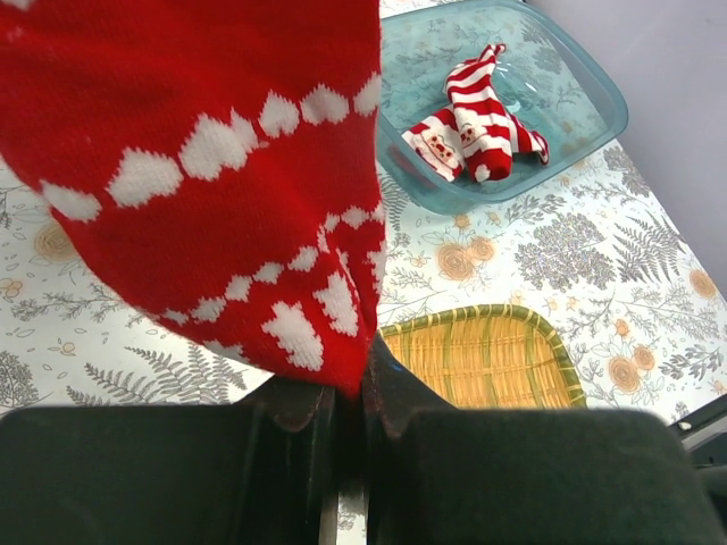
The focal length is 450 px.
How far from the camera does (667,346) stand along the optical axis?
1.682ft

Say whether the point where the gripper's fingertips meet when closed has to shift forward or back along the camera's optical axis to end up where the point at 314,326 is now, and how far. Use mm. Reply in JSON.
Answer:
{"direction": "back", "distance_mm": 60}

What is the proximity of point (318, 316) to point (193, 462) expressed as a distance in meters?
0.055

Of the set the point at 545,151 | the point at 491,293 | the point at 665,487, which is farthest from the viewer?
the point at 545,151

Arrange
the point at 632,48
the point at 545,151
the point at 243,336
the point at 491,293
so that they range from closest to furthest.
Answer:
1. the point at 243,336
2. the point at 491,293
3. the point at 545,151
4. the point at 632,48

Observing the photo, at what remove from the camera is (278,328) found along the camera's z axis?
8.7 centimetres

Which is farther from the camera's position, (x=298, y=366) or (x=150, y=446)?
(x=298, y=366)

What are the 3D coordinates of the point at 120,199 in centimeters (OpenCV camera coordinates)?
(-3.7, -1.2, 7.0)

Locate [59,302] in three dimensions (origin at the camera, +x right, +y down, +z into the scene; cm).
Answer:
(-23.1, 2.0, 34.5)

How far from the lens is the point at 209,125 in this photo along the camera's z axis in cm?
7.2

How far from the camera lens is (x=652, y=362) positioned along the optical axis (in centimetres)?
49.6

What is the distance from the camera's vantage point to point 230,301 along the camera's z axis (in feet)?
0.273

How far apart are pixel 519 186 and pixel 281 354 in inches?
15.85

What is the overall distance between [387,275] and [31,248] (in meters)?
0.308

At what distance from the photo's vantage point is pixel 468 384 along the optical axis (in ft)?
1.340

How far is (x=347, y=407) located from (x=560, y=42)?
2.186 feet

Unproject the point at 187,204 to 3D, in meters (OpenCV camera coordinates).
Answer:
(-0.028, -0.012, 0.074)

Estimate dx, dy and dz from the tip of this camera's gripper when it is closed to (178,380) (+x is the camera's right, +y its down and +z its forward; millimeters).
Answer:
(-136, 63, 197)

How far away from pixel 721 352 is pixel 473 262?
0.339 m

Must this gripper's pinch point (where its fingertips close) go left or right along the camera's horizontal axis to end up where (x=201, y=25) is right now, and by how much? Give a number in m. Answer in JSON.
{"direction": "left", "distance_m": 0.024}

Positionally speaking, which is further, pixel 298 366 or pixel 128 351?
pixel 128 351

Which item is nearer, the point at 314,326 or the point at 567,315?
the point at 314,326

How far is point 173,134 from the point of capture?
2.75 inches

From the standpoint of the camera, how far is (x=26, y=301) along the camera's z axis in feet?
1.112

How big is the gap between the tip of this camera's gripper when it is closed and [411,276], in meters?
0.308

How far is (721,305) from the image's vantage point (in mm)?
570

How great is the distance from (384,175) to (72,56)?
0.446 m
